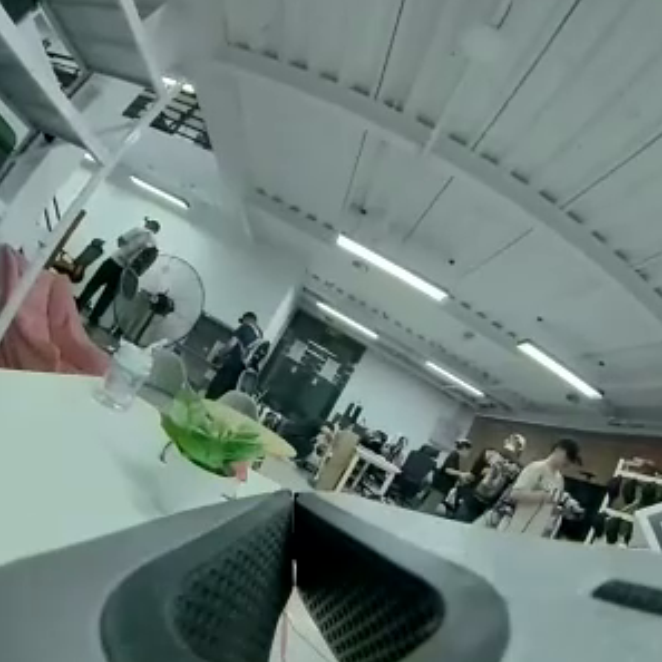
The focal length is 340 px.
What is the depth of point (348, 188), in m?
3.048
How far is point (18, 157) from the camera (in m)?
1.309
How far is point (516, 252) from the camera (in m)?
2.485
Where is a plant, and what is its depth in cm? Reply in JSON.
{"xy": [219, 442], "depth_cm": 46.2}
